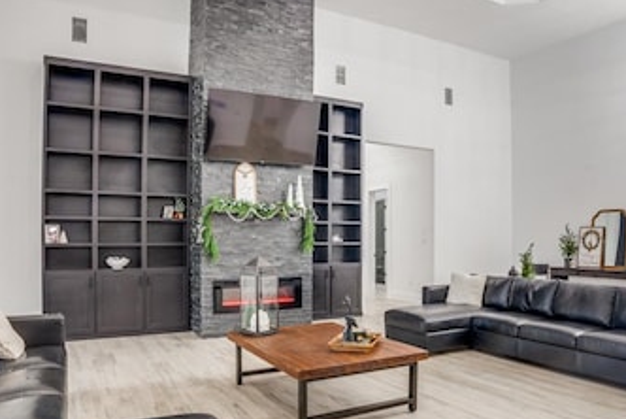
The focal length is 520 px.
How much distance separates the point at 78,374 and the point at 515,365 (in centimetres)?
397

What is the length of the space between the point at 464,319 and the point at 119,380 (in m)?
3.35

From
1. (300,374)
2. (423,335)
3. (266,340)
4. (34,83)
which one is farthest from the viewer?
(34,83)

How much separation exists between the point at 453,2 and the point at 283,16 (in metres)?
2.59

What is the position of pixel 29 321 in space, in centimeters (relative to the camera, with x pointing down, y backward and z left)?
(84, -392, 205)

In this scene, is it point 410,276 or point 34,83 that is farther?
point 410,276

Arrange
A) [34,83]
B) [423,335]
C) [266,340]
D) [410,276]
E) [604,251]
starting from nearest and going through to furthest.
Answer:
[266,340], [423,335], [34,83], [604,251], [410,276]

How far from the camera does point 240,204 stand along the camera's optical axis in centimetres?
643

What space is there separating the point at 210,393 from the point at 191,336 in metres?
2.28

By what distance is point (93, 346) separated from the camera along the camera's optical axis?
5759mm

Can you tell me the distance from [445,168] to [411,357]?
613 centimetres

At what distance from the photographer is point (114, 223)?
6.60 m

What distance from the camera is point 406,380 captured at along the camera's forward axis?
13.9 ft

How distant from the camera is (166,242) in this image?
674 centimetres

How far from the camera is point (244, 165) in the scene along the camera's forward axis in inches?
261

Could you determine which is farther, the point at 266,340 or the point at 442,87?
the point at 442,87

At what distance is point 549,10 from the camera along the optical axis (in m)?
7.72

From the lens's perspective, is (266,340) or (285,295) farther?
(285,295)

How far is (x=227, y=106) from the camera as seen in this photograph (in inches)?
253

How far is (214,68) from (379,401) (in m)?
4.46

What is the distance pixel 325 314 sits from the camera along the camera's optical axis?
751 centimetres

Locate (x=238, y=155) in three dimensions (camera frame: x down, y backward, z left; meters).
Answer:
(-0.64, -6.52, 0.88)

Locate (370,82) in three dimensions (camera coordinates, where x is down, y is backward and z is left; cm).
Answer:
(-201, -837, -96)
